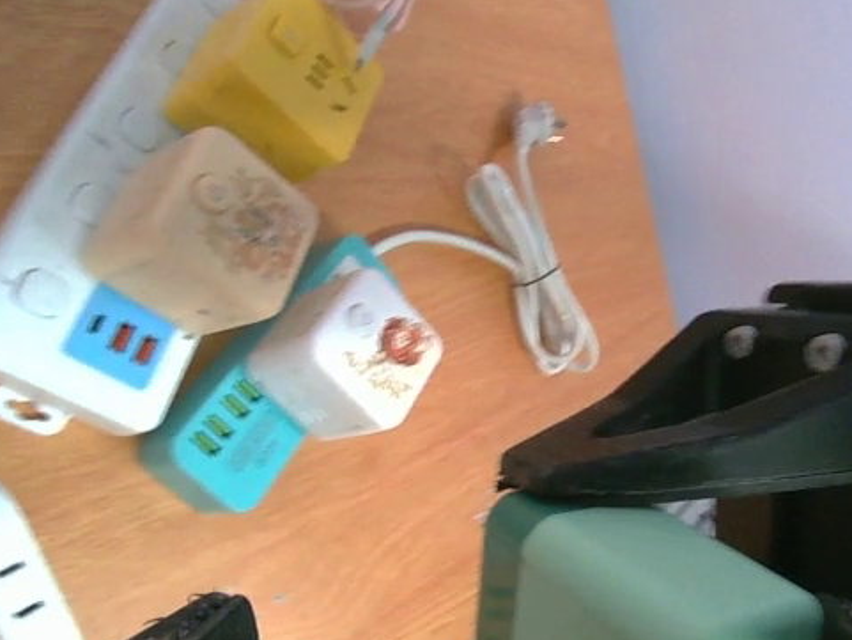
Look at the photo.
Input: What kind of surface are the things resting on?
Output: They are resting on a surface with a light brown wood grain.
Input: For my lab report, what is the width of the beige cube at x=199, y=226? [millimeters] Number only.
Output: 72
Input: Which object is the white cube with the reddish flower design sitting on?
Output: It is sitting on the teal power strip.
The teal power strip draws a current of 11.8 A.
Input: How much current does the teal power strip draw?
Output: The teal power strip draws 11.8 A.
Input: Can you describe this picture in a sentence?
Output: Several power strips and colourful cube-shaped adapters sit on a wooden surface beside a bundled white cable, with a dark gripper and a green block-like object at the lower right.
